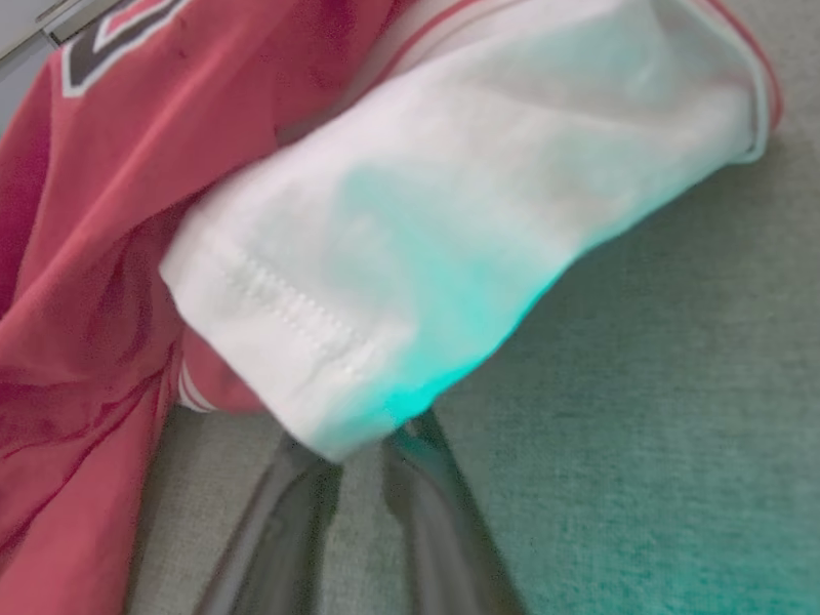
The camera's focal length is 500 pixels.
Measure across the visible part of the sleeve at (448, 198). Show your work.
Real size ≈ 10.5 cm
Edges: (233, 369), (687, 9)
Size in the image = √((687 - 233)² + (369 - 9)²) = 579 px
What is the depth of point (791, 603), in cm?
7.3
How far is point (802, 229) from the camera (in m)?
0.105
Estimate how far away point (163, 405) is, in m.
0.154
